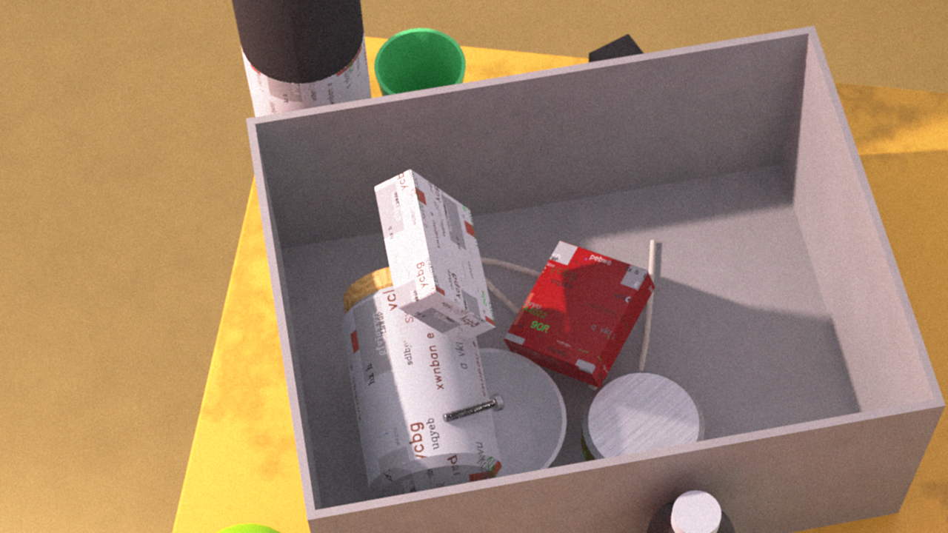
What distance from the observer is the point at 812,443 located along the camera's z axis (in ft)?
3.939

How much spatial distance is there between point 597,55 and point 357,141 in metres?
0.234

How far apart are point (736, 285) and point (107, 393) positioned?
909mm

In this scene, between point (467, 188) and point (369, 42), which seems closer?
point (467, 188)

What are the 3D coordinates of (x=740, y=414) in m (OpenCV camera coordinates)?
(0.191, 0.106, 1.373)

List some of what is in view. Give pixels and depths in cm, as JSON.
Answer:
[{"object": "can", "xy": [639, 415], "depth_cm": 133.0}]

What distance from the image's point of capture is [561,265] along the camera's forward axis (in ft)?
4.508

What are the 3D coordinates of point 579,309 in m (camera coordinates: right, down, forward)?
(0.074, 0.030, 1.351)

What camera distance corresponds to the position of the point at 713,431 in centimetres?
136.6

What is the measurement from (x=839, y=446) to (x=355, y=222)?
41.7 cm

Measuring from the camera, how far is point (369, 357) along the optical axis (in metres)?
1.274

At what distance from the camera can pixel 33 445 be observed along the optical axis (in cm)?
207.1

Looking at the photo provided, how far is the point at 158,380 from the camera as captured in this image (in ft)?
6.914

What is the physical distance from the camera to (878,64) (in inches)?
90.66

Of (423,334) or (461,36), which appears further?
(461,36)

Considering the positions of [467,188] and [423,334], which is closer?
[423,334]

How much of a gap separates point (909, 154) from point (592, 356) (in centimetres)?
33.4

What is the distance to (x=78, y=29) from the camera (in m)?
2.353
